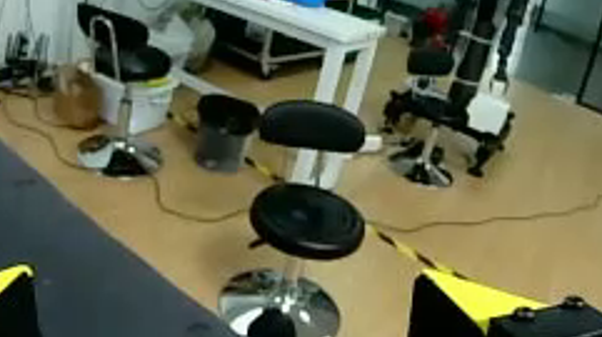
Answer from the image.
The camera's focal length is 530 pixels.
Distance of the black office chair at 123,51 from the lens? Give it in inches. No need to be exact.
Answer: 72 inches
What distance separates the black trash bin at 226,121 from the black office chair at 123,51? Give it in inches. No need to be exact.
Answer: 23 inches
